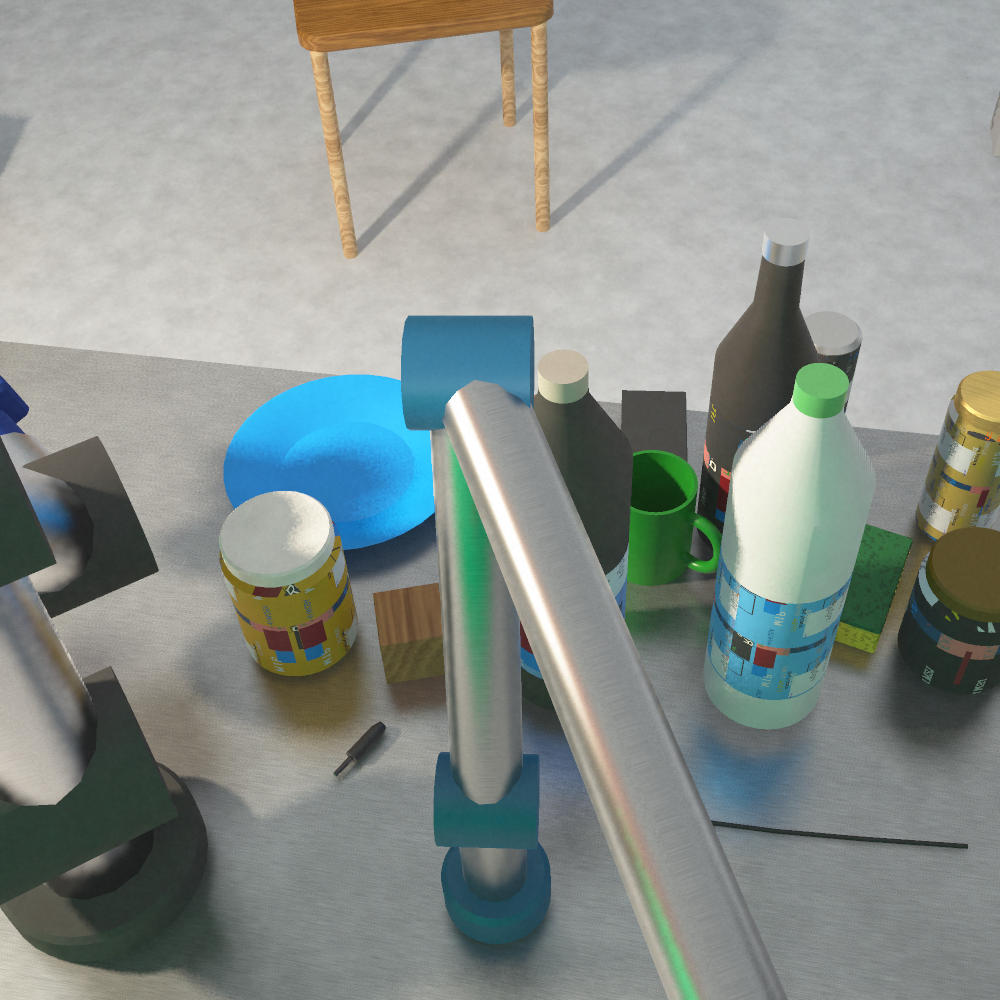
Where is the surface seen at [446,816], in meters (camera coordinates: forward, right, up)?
(0.735, -0.031, -0.184)

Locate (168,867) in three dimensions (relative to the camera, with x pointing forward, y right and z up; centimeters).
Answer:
(84.4, -22.1, -24.5)

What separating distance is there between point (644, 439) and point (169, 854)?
0.52 meters

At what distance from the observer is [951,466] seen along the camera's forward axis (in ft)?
3.20

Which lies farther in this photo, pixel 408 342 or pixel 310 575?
pixel 310 575

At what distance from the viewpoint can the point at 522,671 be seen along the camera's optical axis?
936 mm

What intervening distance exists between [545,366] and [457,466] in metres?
0.15

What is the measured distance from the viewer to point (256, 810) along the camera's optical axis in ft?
2.98

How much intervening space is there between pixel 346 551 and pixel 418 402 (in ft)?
1.61

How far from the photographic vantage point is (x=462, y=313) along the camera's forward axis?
2.33 meters

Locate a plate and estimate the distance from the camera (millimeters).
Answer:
(338, 456), 1131 millimeters

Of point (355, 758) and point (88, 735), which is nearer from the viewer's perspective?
point (88, 735)

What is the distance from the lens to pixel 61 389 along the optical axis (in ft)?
3.97

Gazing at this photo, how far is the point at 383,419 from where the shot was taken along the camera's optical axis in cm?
115.6

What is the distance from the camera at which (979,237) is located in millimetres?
2413

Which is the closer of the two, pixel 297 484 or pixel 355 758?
pixel 355 758

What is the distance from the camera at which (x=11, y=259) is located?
2495mm

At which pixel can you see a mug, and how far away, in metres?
[666, 530], 0.975 metres

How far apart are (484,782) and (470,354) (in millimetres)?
268
